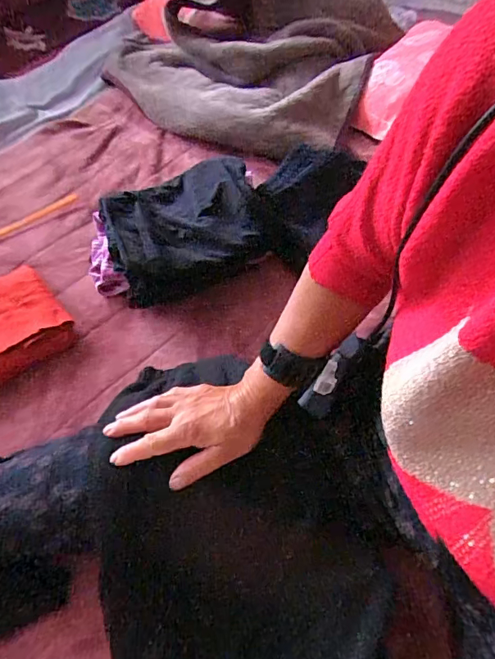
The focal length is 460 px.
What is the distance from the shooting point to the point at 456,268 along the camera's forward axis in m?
0.276

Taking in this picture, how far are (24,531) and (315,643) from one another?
0.329m

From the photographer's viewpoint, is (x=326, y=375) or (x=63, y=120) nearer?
(x=326, y=375)

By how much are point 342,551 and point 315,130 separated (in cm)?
77.7

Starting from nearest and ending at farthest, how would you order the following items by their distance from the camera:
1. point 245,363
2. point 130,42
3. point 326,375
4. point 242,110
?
point 326,375 → point 245,363 → point 242,110 → point 130,42

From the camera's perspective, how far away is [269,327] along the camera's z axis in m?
0.737

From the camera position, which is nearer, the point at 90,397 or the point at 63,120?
the point at 90,397

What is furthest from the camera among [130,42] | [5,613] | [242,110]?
[130,42]

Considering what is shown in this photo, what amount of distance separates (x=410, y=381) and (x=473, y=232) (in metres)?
0.115

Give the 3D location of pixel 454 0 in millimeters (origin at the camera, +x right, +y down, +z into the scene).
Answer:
(518, -826, 1105)

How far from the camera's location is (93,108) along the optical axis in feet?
3.378

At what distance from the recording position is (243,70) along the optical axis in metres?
0.993

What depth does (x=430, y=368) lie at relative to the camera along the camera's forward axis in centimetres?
29.5

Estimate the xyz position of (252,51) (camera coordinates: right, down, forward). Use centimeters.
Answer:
(1.0, -59.3, 95.8)

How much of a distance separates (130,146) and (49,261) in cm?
32.7

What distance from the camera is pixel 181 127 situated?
942 mm

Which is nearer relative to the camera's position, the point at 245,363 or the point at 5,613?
the point at 5,613

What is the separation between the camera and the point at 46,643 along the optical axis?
51.0 centimetres

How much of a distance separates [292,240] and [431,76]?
493 millimetres

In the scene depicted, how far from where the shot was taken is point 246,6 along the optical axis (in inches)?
43.64

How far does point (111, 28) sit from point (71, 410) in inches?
38.22

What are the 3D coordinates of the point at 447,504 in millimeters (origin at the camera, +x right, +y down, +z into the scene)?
(154, 135, 354)

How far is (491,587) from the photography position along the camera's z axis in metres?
0.343
